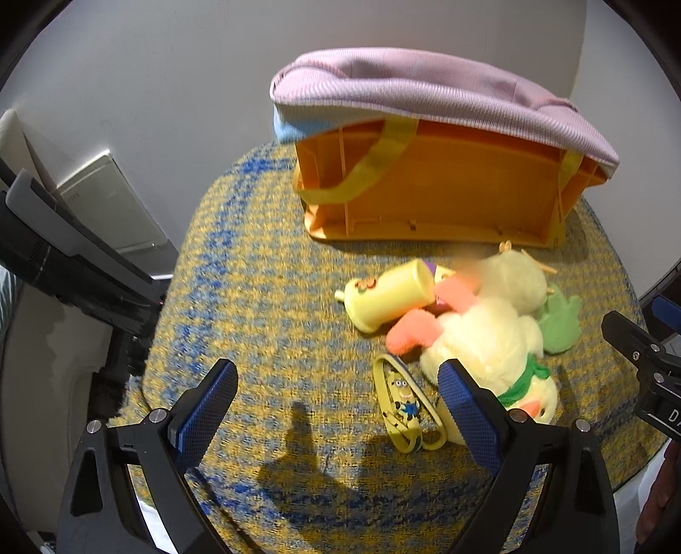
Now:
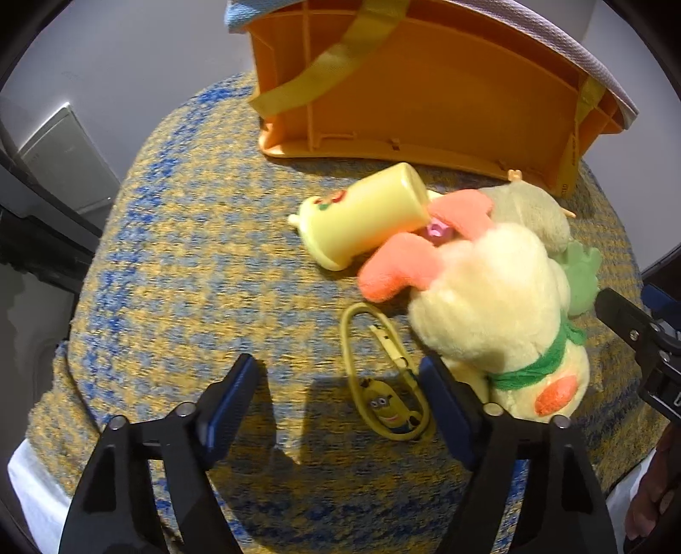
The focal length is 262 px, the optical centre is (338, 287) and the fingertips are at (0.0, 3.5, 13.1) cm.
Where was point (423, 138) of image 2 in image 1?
[435, 217]
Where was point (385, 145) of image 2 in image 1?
[405, 226]
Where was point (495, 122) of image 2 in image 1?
[493, 198]
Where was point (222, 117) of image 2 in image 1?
[267, 192]
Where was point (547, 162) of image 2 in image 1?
[539, 220]
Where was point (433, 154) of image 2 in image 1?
[443, 230]
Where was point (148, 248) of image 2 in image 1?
[221, 310]
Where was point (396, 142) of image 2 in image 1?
[413, 223]
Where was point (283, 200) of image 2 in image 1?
[328, 276]
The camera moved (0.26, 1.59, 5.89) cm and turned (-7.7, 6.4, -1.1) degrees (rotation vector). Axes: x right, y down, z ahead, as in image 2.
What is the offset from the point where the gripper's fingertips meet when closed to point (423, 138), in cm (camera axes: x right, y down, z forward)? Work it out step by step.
In image 1: (435, 217)
Lens distortion: too large to triangulate
Estimated depth ≈ 16.4 cm
Right of the camera ≈ 6.3 cm
Down from the camera ≈ -11.0 cm
From the fingertips = (right, down, depth) - fingertips = (6.3, -11.0, 16.4) - (0.0, 3.5, 13.1) = (6.3, -14.5, 3.3) cm
Between the fingers? no
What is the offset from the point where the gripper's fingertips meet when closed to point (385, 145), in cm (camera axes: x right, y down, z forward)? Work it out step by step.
In image 1: (405, 226)
Lens distortion: too large to triangulate
Estimated depth ≈ 16.6 cm
Right of the camera ≈ 3.4 cm
Down from the camera ≈ -10.2 cm
From the fingertips = (right, down, depth) - fingertips = (3.4, -10.2, 16.6) - (0.0, 3.5, 13.1) = (3.4, -13.7, 3.5) cm
Between the fingers? no
